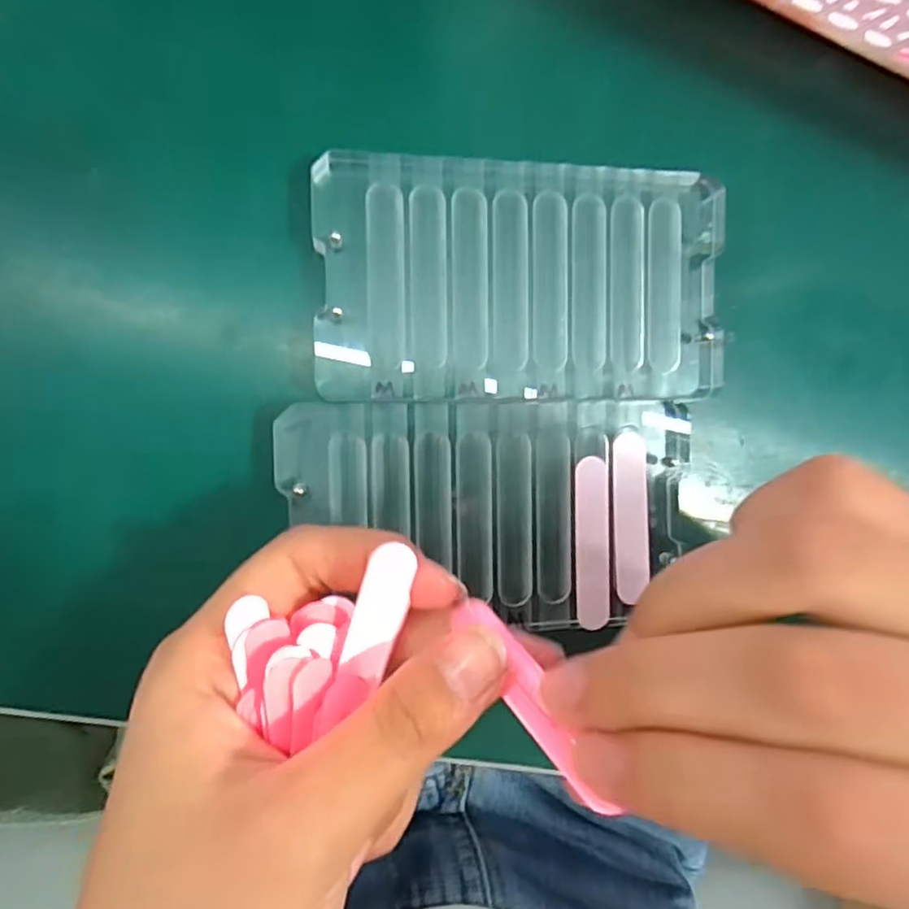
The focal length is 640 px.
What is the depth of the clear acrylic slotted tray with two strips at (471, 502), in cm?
18.4
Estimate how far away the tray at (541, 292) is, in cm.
18.9
